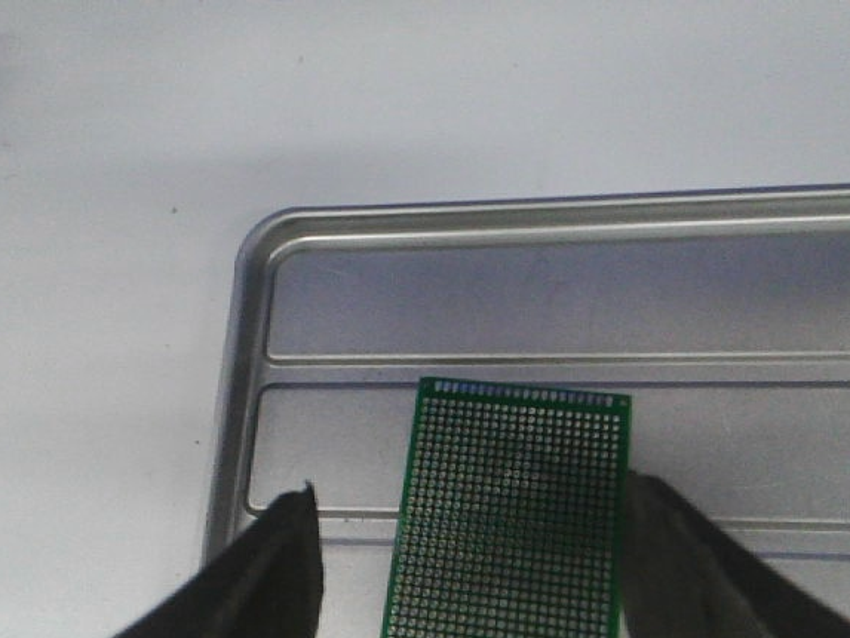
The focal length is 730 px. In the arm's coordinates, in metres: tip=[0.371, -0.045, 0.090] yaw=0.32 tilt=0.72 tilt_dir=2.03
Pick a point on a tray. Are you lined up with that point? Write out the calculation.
Tray: pixel (761, 319)
Where the gripper would land if lowered straight down: (513, 567)
Offset right in the picture ≈ 0.073 m
Offset up in the picture ≈ 0.064 m
Picture right, in the arm's axes = (cos(yaw), sin(yaw)) = (cos(0.32), sin(0.32)) = (0.949, 0.315)
Picture up, in the arm's axes = (-sin(yaw), cos(yaw)) = (-0.315, 0.949)
Move = offset right × picture right + offset up × picture up = 0.073 × (0.949, 0.315) + 0.064 × (-0.315, 0.949) = (0.049, 0.084) m
New position = tip + move = (0.371, -0.045) + (0.049, 0.084) = (0.420, 0.039) m
Distance to move = √(0.049² + 0.084²) = 0.097 m
Lined up (within 0.02 m)? 0.097 ≥ 0.02, so no
